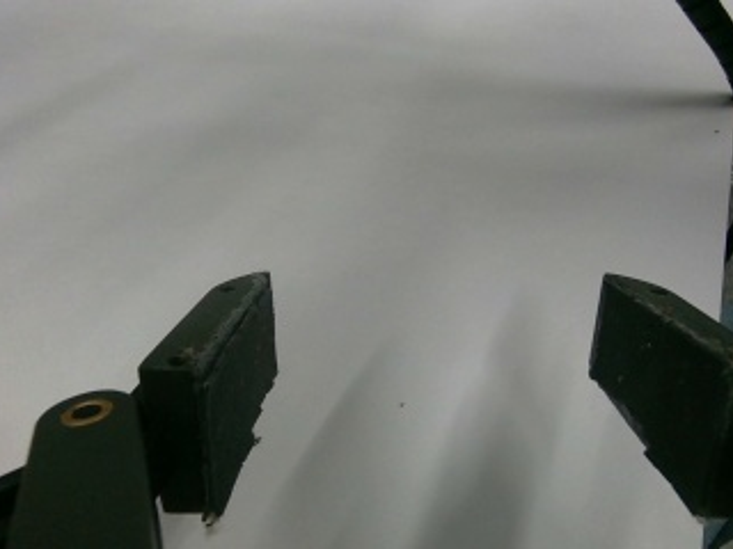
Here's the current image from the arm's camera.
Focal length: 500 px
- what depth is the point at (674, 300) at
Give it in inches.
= 3.3
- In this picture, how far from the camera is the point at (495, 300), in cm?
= 15.2
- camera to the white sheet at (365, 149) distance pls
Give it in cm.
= 19.2
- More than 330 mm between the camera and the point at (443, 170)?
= No.
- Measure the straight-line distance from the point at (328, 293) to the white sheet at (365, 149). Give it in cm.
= 6.8
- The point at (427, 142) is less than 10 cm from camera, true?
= No.
